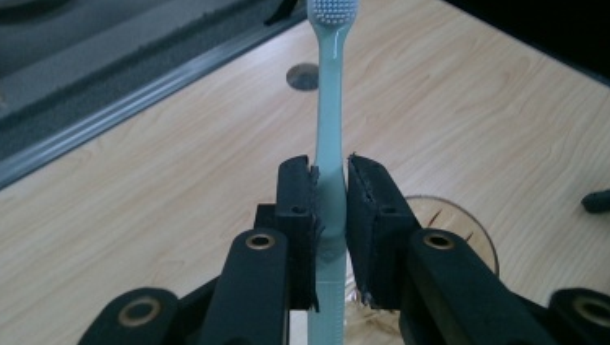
### The pale green toothbrush seen at column 331, row 117 or the surface at column 12, row 54, which one's closer?
the pale green toothbrush seen at column 331, row 117

### Camera distance of the surface at column 158, row 236?
approximately 32.5 cm

### Taking 70 cm as the threshold, is the surface at column 108, row 69 beyond it from the camera?
yes

### Is the surface at column 222, row 147 located more distant from the camera compared to the surface at column 366, row 256?
yes

